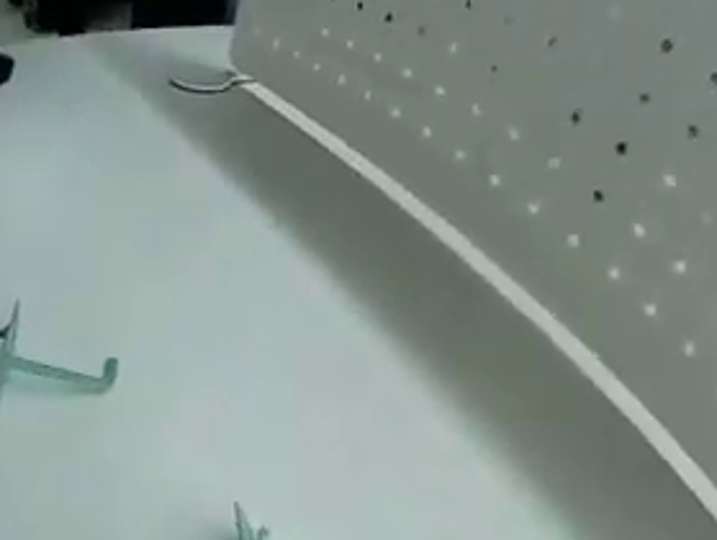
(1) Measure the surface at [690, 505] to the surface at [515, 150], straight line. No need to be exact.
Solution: 19cm.
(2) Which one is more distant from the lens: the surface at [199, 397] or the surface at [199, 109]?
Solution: The surface at [199, 109].
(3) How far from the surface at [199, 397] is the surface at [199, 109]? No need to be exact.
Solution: 26cm.
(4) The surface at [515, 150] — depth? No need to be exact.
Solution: 26cm.
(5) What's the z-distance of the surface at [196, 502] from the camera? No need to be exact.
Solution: 15cm.
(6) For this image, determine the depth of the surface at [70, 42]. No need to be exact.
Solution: 45cm.
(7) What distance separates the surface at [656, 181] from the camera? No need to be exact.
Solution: 21cm.
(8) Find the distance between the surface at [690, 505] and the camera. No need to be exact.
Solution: 20cm.
